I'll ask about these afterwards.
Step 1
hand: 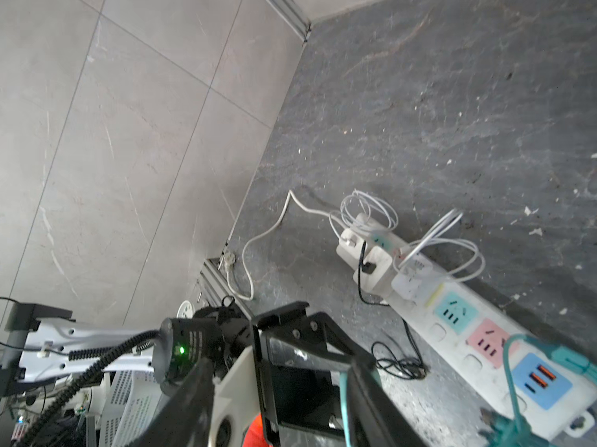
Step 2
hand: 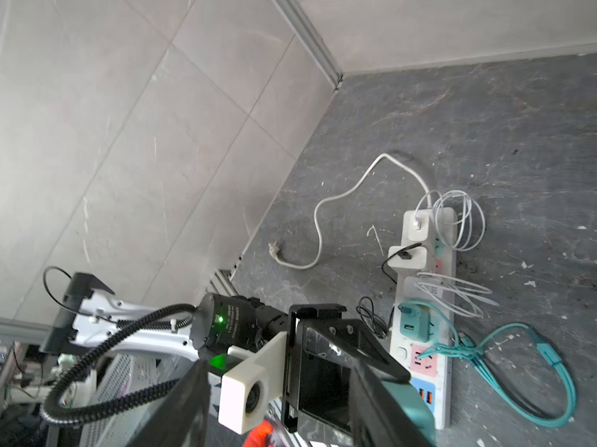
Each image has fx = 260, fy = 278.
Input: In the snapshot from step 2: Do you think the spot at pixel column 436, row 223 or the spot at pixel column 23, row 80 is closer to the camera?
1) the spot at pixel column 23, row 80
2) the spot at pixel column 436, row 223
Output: 2
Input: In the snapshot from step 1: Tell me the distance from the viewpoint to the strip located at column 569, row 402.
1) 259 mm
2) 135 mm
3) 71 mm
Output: 1
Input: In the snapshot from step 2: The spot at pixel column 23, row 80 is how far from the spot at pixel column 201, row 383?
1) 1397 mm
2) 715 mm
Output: 2
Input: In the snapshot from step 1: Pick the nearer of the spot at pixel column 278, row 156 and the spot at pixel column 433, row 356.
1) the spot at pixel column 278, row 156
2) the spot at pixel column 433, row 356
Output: 2
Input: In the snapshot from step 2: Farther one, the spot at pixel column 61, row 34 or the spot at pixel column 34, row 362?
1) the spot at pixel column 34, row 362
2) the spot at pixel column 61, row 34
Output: 1
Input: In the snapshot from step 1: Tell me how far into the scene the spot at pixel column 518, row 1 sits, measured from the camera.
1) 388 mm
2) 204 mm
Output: 1
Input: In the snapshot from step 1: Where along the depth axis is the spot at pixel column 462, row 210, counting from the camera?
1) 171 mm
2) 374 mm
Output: 2
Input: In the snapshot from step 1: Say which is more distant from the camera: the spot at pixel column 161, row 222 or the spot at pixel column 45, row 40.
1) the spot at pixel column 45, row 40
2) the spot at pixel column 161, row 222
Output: 2
